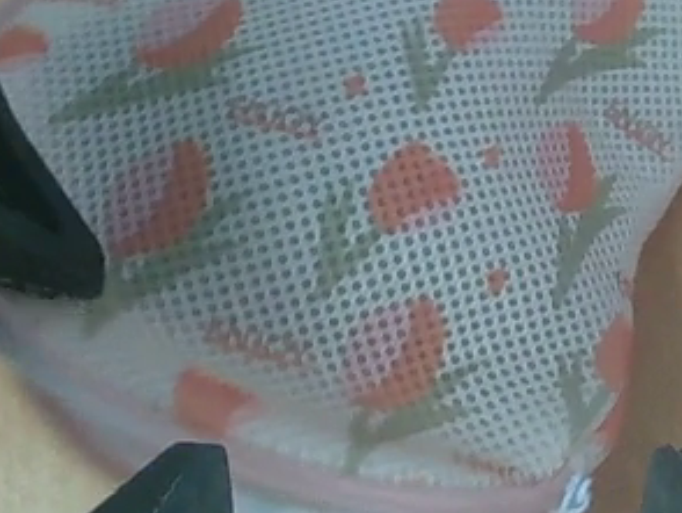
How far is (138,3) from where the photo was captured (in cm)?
22.9

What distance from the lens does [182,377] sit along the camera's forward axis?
0.190 metres

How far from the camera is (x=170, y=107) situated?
0.690ft

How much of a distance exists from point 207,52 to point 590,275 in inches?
4.10

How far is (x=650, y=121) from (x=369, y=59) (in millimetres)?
80

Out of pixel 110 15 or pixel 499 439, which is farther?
pixel 110 15

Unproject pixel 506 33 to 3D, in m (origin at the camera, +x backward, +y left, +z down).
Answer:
(-0.222, -0.041, -0.056)

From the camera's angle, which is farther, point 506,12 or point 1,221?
point 506,12

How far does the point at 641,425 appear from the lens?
0.814 ft

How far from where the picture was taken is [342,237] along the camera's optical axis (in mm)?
198

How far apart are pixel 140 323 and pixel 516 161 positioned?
9.1 centimetres

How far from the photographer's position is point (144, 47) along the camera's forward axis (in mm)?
220

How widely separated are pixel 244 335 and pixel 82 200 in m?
0.050

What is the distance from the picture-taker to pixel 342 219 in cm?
19.9

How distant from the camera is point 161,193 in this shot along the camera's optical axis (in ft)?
0.671

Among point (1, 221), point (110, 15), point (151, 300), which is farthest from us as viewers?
point (110, 15)

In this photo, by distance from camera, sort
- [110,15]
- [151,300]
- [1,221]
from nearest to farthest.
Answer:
[1,221] < [151,300] < [110,15]

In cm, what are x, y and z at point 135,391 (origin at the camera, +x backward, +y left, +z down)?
(-19.0, 4.1, 2.7)

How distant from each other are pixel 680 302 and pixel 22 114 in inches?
7.24

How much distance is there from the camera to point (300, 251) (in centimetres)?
19.8

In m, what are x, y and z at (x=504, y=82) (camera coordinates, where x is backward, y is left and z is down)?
(-0.217, -0.040, -0.042)

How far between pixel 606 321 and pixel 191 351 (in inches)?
3.71

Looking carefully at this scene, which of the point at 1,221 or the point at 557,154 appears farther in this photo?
the point at 557,154
